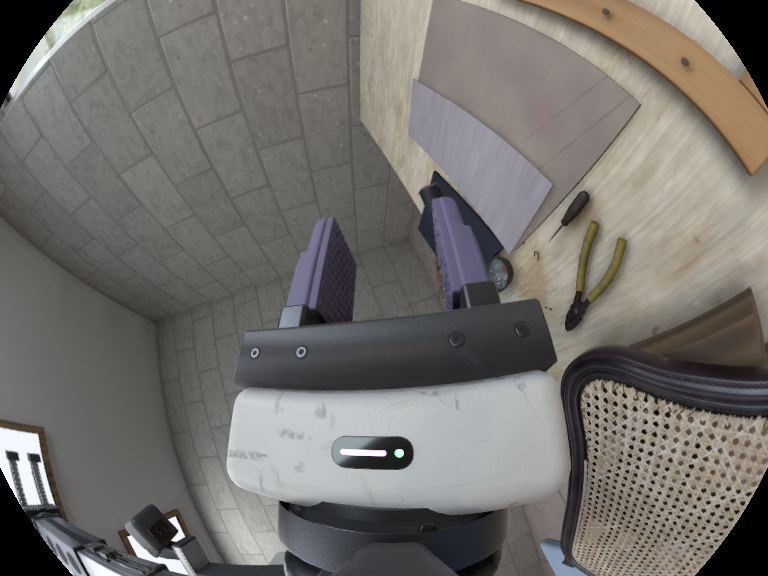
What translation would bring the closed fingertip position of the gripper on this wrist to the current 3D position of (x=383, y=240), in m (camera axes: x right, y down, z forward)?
(-0.007, -0.362, 1.940)

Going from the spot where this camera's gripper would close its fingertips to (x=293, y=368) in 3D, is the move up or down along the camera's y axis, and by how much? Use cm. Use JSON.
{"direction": "down", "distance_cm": 5.0}

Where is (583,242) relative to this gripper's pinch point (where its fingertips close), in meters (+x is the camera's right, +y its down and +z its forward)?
(0.249, -0.031, 0.122)

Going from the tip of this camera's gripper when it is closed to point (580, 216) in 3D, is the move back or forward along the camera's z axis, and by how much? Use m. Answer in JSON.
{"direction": "forward", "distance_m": 0.123}

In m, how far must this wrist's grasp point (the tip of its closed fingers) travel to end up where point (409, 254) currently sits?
1.997

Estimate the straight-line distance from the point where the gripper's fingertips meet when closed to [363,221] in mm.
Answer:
1681

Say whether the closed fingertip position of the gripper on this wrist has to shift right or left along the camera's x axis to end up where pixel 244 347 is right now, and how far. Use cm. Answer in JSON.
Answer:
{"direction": "left", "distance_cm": 5.0}

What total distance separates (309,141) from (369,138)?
304 mm

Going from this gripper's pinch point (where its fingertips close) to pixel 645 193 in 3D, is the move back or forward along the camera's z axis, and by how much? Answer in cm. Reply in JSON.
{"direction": "forward", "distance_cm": 2.2}

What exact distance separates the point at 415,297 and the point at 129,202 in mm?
1973

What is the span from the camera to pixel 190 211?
1.034 meters

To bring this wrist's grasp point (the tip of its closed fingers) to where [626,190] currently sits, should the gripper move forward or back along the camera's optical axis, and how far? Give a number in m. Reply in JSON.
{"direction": "forward", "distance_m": 0.045}

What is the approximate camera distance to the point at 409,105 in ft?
1.799

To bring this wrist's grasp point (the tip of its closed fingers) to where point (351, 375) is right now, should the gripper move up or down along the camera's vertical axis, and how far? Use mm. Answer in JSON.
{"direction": "down", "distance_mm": 49}

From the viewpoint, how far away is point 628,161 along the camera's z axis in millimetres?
156

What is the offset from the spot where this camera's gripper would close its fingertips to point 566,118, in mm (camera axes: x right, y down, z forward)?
(219, -179, 77)

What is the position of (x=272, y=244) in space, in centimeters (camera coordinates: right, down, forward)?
(-74.3, -29.0, 157.6)

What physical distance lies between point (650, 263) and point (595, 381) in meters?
0.145

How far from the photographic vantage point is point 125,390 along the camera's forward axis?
1.048 metres

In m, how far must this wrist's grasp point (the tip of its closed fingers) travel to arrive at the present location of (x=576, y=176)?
0.280
